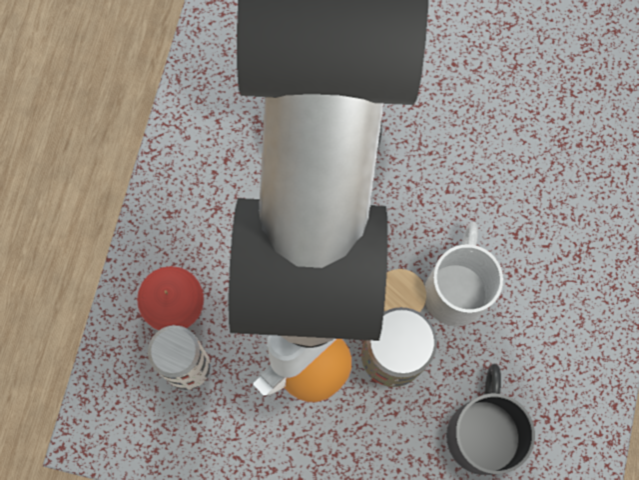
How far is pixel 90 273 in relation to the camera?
6.720 ft

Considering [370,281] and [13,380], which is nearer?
[370,281]

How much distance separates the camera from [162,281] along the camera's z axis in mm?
1114

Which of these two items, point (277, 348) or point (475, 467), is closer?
point (277, 348)

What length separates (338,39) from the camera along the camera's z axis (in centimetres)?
62.4

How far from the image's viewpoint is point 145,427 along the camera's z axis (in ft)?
3.745

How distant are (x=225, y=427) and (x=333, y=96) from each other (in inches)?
22.90

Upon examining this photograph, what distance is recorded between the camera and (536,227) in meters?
1.208

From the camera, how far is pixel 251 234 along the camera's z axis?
0.755 m

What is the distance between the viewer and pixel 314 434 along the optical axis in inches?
45.02

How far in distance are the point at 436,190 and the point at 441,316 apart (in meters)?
0.161

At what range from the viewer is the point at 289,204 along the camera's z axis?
2.365 ft

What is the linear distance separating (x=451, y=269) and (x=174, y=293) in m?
0.325

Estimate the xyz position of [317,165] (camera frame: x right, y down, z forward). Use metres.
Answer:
(-0.002, -0.051, 0.695)

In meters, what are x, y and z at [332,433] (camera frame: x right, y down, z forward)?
(0.015, 0.218, 1.144)

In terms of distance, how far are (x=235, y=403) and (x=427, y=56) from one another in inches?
19.12

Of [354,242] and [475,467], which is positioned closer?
[354,242]
